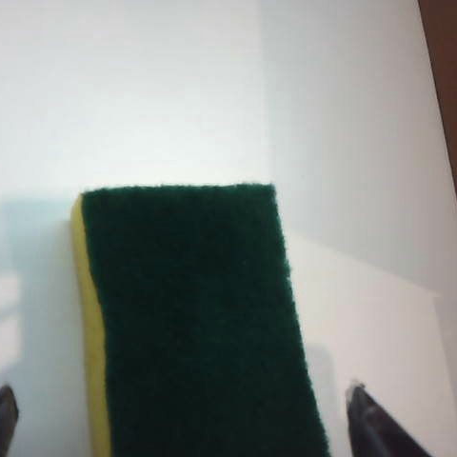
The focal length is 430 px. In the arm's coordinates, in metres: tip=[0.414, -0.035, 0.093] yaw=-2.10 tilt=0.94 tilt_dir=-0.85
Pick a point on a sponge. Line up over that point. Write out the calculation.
Sponge: pixel (197, 371)
Spot straight below the gripper: (145, 400)
Error right in the picture: about 0.015 m
Error up in the picture: about 0.009 m
Picture right, in the arm's axes = (cos(yaw), sin(yaw)) = (cos(-2.10), sin(-2.10)) = (-0.505, -0.863)
Picture up, in the arm's axes = (-sin(yaw), cos(yaw)) = (0.863, -0.505)
Move = error right * picture right + error up * picture up = 0.015 * (-0.505, -0.863) + 0.009 * (0.863, -0.505) = (0.000, -0.017) m
New position = tip + move = (0.414, -0.035) + (0.000, -0.017) = (0.414, -0.052) m
Distance to move = sqrt(0.000^2 + (-0.017)^2) = 0.017 m
Already lined up (within 0.02 m)? 0.017 < 0.02, so yes
